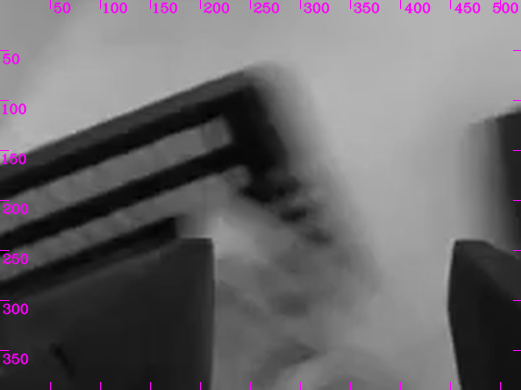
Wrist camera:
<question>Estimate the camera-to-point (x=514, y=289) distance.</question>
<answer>9.1 centimetres.</answer>
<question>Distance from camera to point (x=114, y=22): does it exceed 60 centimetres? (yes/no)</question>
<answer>No.</answer>
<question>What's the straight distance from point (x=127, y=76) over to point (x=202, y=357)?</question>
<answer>17.4 centimetres.</answer>
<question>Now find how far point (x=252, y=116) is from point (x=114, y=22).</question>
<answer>8.3 centimetres.</answer>
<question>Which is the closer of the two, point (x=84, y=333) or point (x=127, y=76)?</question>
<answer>Point (x=84, y=333).</answer>
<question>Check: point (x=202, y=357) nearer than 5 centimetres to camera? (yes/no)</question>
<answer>No.</answer>
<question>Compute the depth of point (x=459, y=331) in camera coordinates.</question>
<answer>10.3 centimetres.</answer>
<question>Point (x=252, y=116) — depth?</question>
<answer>20.0 centimetres.</answer>
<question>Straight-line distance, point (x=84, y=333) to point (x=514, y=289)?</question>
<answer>4.5 centimetres.</answer>
